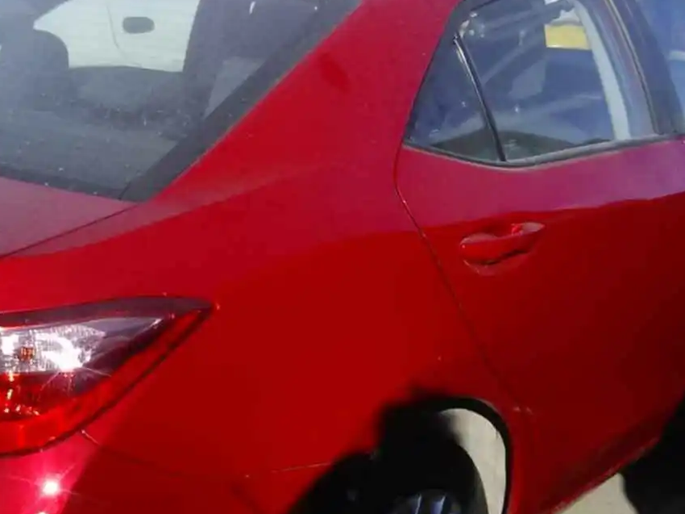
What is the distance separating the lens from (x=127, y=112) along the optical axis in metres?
2.66

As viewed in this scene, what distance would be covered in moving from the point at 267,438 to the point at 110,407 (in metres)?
0.31

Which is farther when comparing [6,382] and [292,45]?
[292,45]

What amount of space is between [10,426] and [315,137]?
0.84 m

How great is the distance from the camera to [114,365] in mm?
2071

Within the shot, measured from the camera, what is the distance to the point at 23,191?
2.33 m

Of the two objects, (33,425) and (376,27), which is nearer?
(33,425)

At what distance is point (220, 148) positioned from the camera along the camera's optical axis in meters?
2.45

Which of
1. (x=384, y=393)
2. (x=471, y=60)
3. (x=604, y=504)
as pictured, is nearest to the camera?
(x=384, y=393)

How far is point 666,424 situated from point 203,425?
1847 millimetres

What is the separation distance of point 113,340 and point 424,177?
84 cm

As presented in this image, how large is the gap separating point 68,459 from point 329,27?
1.14m

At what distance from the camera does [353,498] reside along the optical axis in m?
2.43

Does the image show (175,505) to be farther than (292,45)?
No

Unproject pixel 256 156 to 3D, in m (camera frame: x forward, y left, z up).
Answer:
(2.46, 0.16, 0.18)

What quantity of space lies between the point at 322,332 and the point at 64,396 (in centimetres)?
52

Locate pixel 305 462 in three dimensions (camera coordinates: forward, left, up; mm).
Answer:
(2329, 65, -355)

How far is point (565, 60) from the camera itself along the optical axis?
3.29m

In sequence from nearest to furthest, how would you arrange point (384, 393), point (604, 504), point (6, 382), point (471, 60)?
1. point (6, 382)
2. point (384, 393)
3. point (471, 60)
4. point (604, 504)

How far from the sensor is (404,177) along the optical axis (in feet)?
8.62

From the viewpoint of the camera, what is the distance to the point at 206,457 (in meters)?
2.17

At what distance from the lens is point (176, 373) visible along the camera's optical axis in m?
2.13

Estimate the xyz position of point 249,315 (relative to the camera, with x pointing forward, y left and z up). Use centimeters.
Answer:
(225, 16, -10)
